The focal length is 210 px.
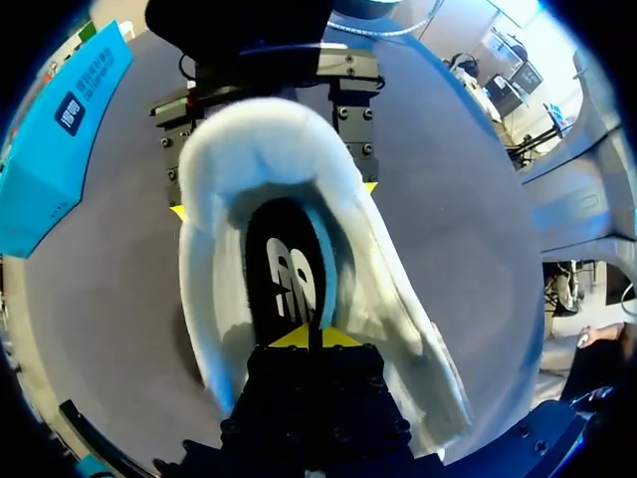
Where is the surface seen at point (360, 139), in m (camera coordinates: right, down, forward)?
(0.024, -0.056, 0.102)

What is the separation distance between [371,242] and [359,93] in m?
0.078

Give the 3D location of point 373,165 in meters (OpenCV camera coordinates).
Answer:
(0.031, -0.043, 0.107)

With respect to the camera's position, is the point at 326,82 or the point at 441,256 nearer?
the point at 326,82

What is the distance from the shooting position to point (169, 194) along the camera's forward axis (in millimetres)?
99

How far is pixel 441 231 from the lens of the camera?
0.176 m

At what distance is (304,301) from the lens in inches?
4.52

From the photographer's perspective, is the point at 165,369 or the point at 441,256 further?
the point at 441,256

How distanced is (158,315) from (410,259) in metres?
0.217

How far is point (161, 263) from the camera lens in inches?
5.38

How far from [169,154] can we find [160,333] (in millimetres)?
137

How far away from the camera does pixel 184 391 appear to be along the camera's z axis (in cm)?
12.0

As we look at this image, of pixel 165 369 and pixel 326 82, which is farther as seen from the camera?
pixel 165 369

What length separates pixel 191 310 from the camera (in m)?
0.067

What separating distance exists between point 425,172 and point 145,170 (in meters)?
0.280

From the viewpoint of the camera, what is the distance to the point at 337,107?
94 mm

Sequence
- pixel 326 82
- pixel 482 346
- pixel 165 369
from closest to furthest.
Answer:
pixel 326 82 → pixel 165 369 → pixel 482 346

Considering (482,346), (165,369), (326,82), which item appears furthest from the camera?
(482,346)

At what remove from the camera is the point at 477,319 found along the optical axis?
16.8cm

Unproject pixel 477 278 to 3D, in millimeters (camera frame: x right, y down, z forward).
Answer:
(172, 37, 175)

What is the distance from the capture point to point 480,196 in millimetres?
195

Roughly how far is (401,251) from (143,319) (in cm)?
22.9

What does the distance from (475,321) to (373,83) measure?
233 millimetres
